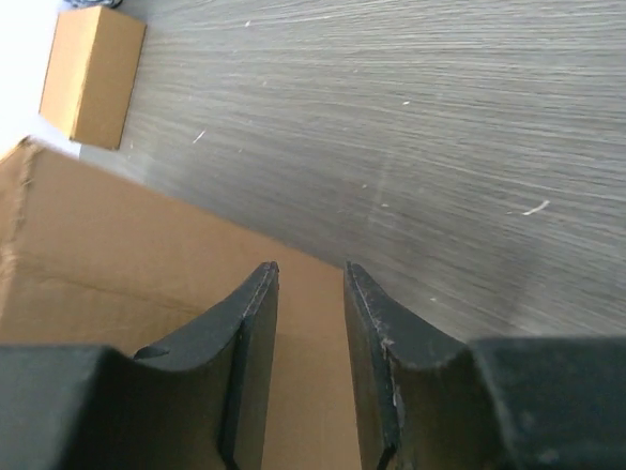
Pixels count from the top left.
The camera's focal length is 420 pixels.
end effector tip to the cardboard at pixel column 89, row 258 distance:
7.4 centimetres
